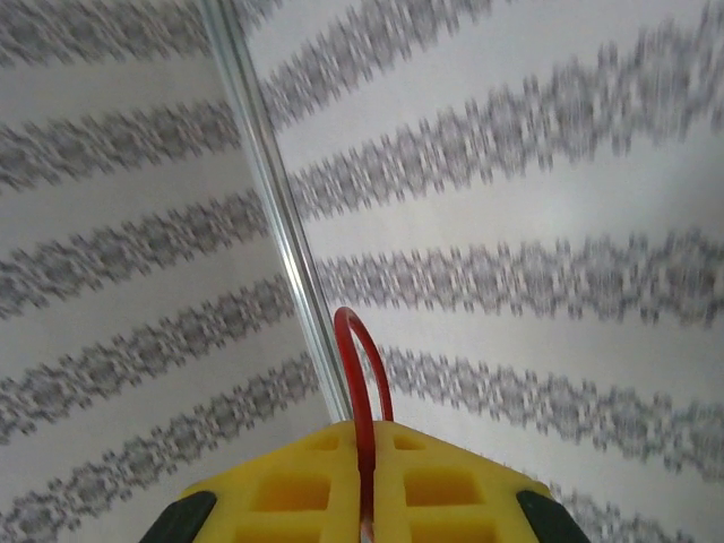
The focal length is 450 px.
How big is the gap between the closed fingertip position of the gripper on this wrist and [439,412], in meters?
0.53

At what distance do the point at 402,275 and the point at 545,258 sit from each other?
19.5cm

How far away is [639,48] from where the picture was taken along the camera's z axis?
0.29 meters

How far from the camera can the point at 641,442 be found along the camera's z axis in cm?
38.4

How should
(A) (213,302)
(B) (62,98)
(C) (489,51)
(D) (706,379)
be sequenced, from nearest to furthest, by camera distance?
(D) (706,379)
(C) (489,51)
(B) (62,98)
(A) (213,302)

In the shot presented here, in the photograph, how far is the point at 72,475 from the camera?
53.6 cm

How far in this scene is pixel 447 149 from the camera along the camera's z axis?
439 mm

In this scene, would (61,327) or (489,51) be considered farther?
(61,327)

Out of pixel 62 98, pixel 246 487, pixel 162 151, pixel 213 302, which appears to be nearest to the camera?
pixel 246 487

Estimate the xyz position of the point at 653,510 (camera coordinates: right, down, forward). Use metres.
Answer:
(0.262, 0.211, 0.396)

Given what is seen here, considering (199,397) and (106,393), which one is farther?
(199,397)

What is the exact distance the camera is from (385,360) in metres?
0.65

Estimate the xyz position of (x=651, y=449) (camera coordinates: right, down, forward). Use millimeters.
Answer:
(249, 150, 379)

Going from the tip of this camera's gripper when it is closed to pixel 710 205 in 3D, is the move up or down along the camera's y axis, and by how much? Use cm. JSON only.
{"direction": "up", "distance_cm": 8.2}

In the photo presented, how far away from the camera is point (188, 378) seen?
617 mm

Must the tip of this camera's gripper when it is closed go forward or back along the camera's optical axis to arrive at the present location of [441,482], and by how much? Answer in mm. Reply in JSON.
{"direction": "back", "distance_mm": 21}

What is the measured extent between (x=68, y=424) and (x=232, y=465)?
229 mm

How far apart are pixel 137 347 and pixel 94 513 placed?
208 millimetres

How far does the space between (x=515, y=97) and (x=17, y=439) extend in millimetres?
633

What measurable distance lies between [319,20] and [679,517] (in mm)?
614

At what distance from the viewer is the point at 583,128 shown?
337mm

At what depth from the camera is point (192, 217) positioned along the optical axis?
0.62 meters

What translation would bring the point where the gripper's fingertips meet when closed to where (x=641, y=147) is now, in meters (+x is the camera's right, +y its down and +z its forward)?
(0.197, -0.126, 0.218)

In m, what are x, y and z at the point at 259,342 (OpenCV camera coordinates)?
(-0.157, 0.101, 0.681)

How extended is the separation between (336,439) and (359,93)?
48.5 centimetres

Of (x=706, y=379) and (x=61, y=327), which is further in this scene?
(x=61, y=327)

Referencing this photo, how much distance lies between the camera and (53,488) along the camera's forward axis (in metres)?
0.52
